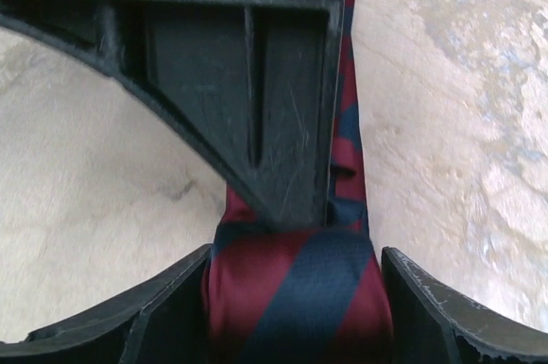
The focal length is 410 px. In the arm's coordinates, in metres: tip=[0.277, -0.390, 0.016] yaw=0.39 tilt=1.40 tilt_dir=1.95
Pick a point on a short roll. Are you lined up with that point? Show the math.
Short roll: at (298, 311)
Where the gripper would land if lowered vertically: (300, 256)
Error right in the picture ≈ 0.000 m
Error up in the picture ≈ -0.030 m
Picture right, in the arm's axes = (cos(yaw), sin(yaw)) = (cos(0.39), sin(0.39)) = (0.925, 0.380)
Picture up, in the arm's axes = (-sin(yaw), cos(yaw)) = (-0.380, 0.925)
Move = error right × picture right + error up × picture up = 0.000 × (0.925, 0.380) + (-0.030) × (-0.380, 0.925) = (0.011, -0.028) m
Target = tip + move = (0.277, -0.390) + (0.011, -0.028) = (0.288, -0.418) m
Distance to move = √(0.011² + (-0.028)²) = 0.030 m
Lined up (within 0.02 m)? 0.030 ≥ 0.02, so no
